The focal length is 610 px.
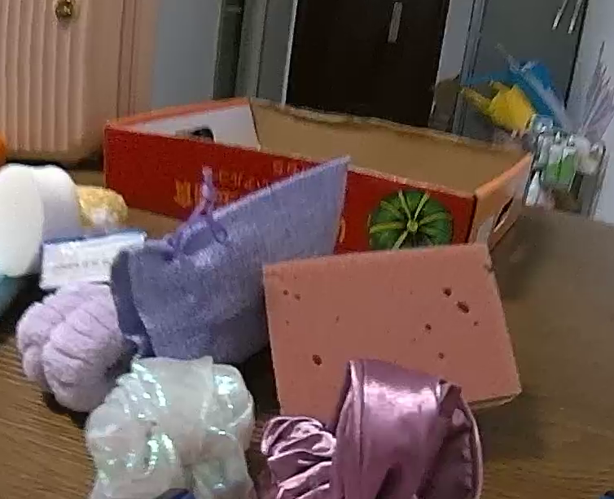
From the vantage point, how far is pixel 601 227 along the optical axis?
24.21 inches

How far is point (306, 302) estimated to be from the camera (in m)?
0.250

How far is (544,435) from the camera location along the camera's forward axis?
0.855ft

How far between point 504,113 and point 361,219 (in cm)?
237.3

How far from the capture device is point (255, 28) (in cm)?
408.3

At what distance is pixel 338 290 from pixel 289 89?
16.167ft

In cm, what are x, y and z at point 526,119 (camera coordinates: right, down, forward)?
(91.9, -58.6, 246.0)

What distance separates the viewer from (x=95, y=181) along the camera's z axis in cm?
60.2

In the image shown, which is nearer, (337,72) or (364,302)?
(364,302)

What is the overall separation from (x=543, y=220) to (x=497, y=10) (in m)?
2.573

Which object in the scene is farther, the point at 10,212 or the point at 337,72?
the point at 337,72

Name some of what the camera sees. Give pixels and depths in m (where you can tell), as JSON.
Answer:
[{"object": "pink satin scrunchie", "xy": [374, 498], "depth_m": 0.153}, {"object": "red cardboard box", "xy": [269, 169]}]

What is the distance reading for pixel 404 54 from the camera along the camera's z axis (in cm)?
466.9

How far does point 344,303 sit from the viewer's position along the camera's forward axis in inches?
9.84

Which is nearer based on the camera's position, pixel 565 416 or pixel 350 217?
pixel 565 416

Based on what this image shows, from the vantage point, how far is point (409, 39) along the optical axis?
4624 mm

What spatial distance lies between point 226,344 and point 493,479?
12.8 centimetres

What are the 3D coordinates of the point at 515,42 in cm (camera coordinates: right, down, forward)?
(100.4, -107.9, 282.0)
